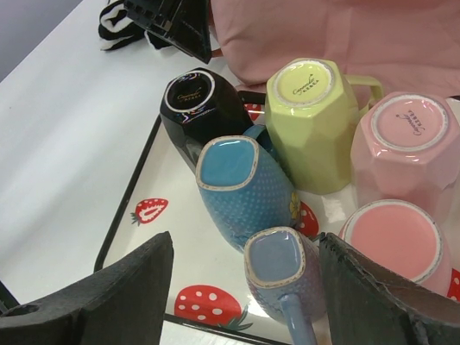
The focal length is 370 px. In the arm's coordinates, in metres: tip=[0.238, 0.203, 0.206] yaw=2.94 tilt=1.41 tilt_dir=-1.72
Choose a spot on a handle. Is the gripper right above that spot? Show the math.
Handle: at (297, 321)
Where the gripper would land: (299, 309)
Offset right in the image ~ -0.004 m
Offset up in the image ~ -0.007 m
Image right, in the arm's axes = (cos(yaw), sin(yaw)) = (cos(2.94), sin(2.94)) = (-0.980, 0.200)
Image up, in the arm's axes = (-sin(yaw), cos(yaw)) = (-0.200, -0.980)
Move = offset right * image right + offset up * image up = -0.004 * (-0.980, 0.200) + (-0.007) * (-0.200, -0.980) = (0.005, 0.006) m
New position = tip + move = (0.238, 0.203) + (0.005, 0.006) = (0.243, 0.209) m
Distance to move = sqrt(0.005**2 + 0.006**2) = 0.008 m
Lined up (within 0.02 m)? 0.008 < 0.02, so yes
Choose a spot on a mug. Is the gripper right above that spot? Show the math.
Mug: at (281, 253)
Where the gripper would land: (299, 309)
Offset right in the image ~ -0.007 m
Offset up in the image ~ 0.034 m
Image right, in the arm's axes = (cos(yaw), sin(yaw)) = (cos(2.94), sin(2.94)) = (-0.980, 0.200)
Image up, in the arm's axes = (-sin(yaw), cos(yaw)) = (-0.200, -0.980)
Move = offset right * image right + offset up * image up = -0.007 * (-0.980, 0.200) + 0.034 * (-0.200, -0.980) = (0.000, -0.035) m
New position = tip + move = (0.238, 0.203) + (0.000, -0.035) = (0.238, 0.168) m
Distance to move = sqrt(0.000**2 + (-0.035)**2) = 0.035 m
Lined up (within 0.02 m)? 0.035 >= 0.02, so no
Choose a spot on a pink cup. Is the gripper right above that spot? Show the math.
Pink cup: at (409, 140)
Where the gripper would land: (299, 309)
Offset right in the image ~ 0.086 m
Offset up in the image ~ 0.093 m
Image right, in the arm's axes = (cos(yaw), sin(yaw)) = (cos(2.94), sin(2.94)) = (-0.980, 0.200)
Image up, in the arm's axes = (-sin(yaw), cos(yaw)) = (-0.200, -0.980)
Move = offset right * image right + offset up * image up = 0.086 * (-0.980, 0.200) + 0.093 * (-0.200, -0.980) = (-0.103, -0.074) m
New position = tip + move = (0.238, 0.203) + (-0.103, -0.074) = (0.135, 0.129) m
Distance to move = sqrt((-0.103)**2 + (-0.074)**2) = 0.127 m
Lined up (within 0.02 m)? 0.127 >= 0.02, so no
